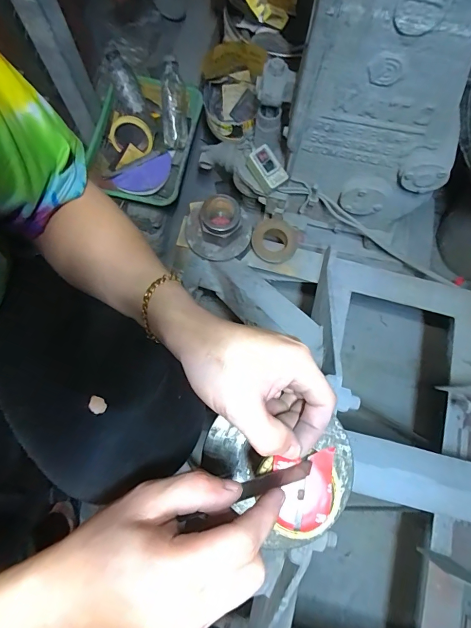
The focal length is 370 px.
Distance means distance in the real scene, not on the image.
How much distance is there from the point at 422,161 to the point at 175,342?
22.01 inches

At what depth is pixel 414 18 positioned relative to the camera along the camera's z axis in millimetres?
417

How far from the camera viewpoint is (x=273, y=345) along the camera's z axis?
240mm

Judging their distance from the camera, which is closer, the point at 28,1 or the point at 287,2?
the point at 28,1

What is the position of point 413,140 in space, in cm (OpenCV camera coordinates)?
(27.8, -27.1, 57.5)

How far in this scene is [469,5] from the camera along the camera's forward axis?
0.397 meters

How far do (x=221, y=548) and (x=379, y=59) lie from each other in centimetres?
56.1

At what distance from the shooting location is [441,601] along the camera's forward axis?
589mm

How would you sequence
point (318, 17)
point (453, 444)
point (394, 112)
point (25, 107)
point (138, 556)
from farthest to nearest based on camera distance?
point (453, 444) → point (394, 112) → point (318, 17) → point (25, 107) → point (138, 556)

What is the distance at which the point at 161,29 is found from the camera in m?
1.114

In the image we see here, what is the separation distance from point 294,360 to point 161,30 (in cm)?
128.0

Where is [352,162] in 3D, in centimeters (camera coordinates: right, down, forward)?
(20.3, -26.5, 64.1)

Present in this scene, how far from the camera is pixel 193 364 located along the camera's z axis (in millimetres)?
241

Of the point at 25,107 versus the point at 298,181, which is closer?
the point at 25,107

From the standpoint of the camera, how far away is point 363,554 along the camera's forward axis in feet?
2.764

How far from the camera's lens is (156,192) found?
2.678 ft

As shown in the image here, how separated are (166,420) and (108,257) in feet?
0.457

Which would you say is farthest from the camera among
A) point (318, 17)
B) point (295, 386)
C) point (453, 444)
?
point (453, 444)

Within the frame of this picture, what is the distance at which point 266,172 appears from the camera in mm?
691

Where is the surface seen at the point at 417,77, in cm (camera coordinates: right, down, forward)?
(23.9, -31.0, 48.2)

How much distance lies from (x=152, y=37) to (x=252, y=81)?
562 mm

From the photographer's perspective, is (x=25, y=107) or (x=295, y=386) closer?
(x=295, y=386)

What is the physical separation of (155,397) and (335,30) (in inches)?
18.91
